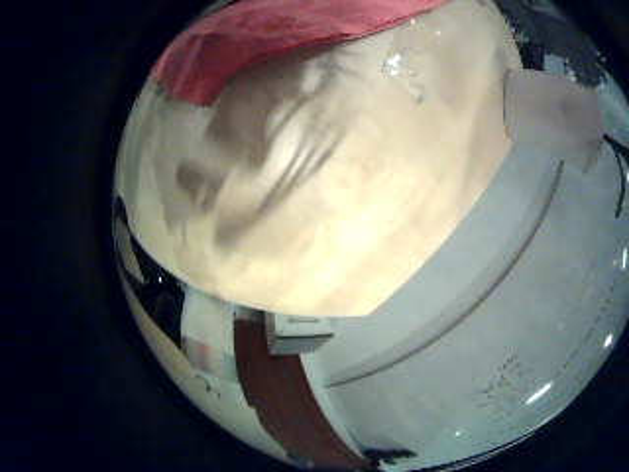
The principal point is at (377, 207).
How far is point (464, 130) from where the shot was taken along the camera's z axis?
6.86 inches

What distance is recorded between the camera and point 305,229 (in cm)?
13.9

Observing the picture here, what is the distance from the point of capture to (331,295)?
214mm

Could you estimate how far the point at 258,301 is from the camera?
0.152 meters

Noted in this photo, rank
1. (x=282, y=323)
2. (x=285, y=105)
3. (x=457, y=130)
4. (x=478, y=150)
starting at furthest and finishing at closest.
(x=282, y=323), (x=478, y=150), (x=457, y=130), (x=285, y=105)

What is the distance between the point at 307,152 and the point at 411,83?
0.384ft

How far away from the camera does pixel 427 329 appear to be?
56.8cm

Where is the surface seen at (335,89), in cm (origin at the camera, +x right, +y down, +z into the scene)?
(-3.2, -9.2, 9.2)

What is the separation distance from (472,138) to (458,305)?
69.7cm

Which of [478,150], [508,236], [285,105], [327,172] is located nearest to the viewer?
[285,105]

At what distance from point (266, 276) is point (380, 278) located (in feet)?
0.600

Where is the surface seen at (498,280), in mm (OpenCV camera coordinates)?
(534, 319, 488)

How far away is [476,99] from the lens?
156 millimetres

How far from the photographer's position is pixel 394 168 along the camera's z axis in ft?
0.502

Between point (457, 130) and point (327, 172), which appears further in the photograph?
point (457, 130)

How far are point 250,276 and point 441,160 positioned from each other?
0.919 feet

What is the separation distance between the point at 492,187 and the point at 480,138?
24.41 inches

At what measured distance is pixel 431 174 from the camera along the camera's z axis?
0.600 ft

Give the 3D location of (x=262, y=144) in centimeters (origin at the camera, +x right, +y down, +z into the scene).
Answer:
(-8.7, -4.8, 8.8)

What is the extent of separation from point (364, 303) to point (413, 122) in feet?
1.085

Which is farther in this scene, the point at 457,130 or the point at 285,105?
the point at 457,130

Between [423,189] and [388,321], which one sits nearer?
[423,189]

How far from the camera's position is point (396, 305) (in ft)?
2.336
